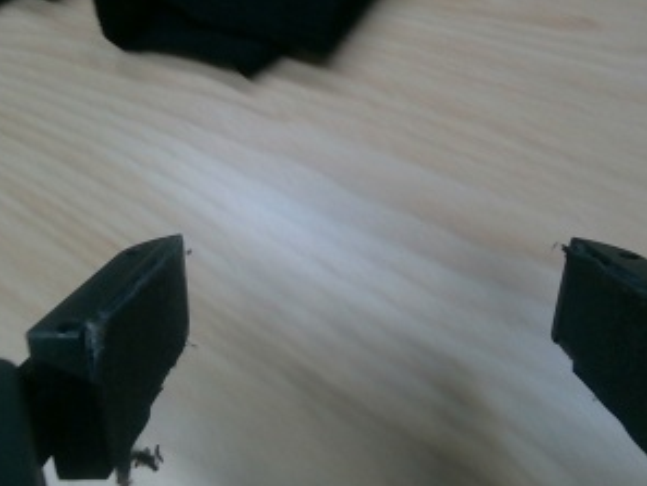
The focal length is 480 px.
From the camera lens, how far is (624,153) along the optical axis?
6.23 inches

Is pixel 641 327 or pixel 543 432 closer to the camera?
pixel 641 327

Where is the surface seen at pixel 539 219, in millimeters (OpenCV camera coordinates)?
(68, -8, 150)

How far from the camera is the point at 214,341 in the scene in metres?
0.140

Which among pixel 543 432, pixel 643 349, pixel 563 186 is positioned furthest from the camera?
pixel 563 186

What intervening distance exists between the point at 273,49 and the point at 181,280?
13.4 centimetres

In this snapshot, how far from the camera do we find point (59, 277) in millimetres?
155

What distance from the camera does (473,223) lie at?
0.151 metres

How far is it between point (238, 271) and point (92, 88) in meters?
0.111

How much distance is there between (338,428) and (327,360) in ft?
0.060

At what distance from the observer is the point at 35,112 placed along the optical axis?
0.632ft

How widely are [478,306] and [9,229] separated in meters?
0.159

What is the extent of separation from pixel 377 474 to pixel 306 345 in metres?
0.039

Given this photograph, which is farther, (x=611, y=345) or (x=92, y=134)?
(x=92, y=134)

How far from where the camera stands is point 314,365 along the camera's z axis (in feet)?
0.440

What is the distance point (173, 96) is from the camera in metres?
0.190

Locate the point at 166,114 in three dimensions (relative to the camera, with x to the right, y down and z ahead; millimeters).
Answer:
(-61, -50, 185)

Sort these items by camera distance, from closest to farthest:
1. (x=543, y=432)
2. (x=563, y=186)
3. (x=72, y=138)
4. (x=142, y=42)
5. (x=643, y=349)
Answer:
(x=643, y=349), (x=543, y=432), (x=563, y=186), (x=72, y=138), (x=142, y=42)

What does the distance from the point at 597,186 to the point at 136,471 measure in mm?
162

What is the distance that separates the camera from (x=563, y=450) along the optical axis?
119mm

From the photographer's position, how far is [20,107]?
0.195m

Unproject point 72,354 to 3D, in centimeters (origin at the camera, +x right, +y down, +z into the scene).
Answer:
(-3.3, 1.5, 6.2)

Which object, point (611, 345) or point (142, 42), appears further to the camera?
point (142, 42)
